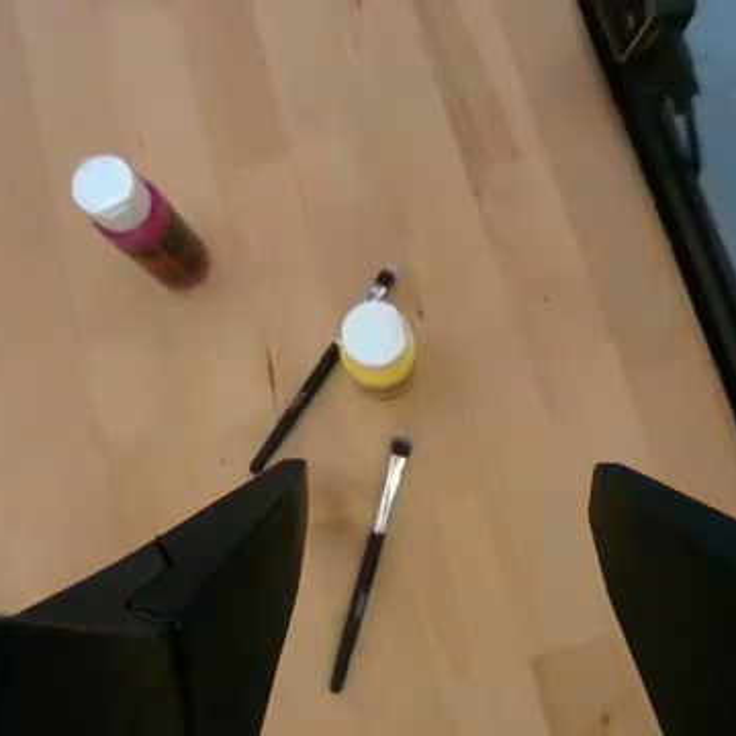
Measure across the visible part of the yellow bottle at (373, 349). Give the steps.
Physical size ≈ 3.0 cm
Edges: (340, 349), (414, 349)
Size in pixels = 414 - 340 = 74 px
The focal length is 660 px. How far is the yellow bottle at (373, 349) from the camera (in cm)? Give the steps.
Depth = focal length · physical size / size in pixels = 660 · 3.0 / 74 = 26.8 cm
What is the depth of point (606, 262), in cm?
37.1
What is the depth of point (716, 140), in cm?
125.6
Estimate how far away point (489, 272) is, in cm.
37.0
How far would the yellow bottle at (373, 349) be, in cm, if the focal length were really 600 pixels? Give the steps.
Depth = focal length · physical size / size in pixels = 600 · 3.0 / 74 = 24.3 cm
